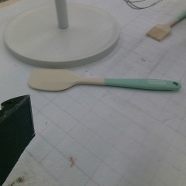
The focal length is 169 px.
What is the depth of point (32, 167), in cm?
16.0
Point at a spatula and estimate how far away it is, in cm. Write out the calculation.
Location: (102, 80)
Edge pixels: (28, 79), (180, 84)
Size in pixels = √((180 - 28)² + (84 - 79)²) = 152 px
Real size ≈ 20.8 cm
Distance = focal length × real size / size in pixels = 169 × 20.8 / 152 = 23.1 cm
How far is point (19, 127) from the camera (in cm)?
8.1
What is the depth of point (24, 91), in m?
0.222
